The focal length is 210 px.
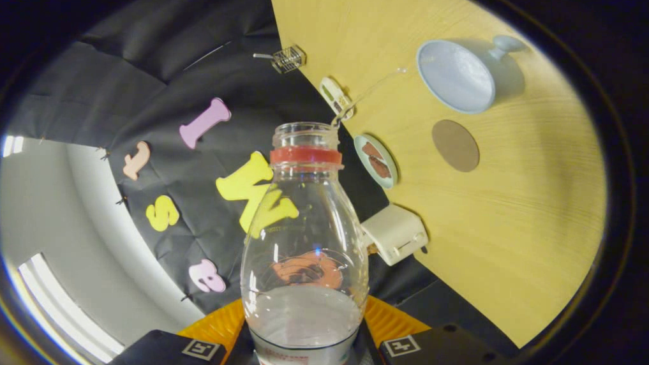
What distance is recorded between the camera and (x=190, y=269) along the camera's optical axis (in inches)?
36.83

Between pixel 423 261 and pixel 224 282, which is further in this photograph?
pixel 224 282

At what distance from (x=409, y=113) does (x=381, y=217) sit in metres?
0.427

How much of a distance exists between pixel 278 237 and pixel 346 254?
0.090ft

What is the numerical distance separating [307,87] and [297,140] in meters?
0.845

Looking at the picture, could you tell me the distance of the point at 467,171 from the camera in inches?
10.48

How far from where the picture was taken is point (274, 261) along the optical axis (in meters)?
0.071

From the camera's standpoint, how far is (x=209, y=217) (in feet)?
2.931

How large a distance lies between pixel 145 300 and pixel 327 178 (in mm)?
2136

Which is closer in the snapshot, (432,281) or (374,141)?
(374,141)

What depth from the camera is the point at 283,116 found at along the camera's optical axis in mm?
819

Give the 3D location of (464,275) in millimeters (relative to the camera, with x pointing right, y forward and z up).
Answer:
(371, 394, -249)

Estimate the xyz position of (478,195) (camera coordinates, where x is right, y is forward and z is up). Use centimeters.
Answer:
(24.2, 26.1, -1.2)

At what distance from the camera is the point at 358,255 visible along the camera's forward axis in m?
0.081

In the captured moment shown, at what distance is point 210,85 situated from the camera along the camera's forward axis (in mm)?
812

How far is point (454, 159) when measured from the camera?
287 mm

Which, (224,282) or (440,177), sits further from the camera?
(224,282)

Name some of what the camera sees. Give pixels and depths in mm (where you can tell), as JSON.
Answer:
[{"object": "table", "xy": [524, 238]}, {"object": "wire basket", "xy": [287, 59]}, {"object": "white box", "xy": [395, 232], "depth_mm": 535}, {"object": "bottle", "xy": [305, 251], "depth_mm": 71}, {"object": "small dish", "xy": [376, 161], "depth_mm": 615}]
